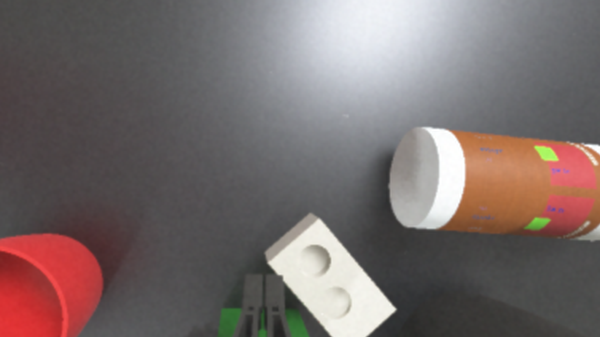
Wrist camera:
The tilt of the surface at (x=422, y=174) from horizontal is 90 deg.
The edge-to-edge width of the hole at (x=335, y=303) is 2.2 centimeters.
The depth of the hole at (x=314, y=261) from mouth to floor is 0.9 centimeters.
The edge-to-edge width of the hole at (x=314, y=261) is 2.2 centimeters.
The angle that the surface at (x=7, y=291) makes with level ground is 0 deg.
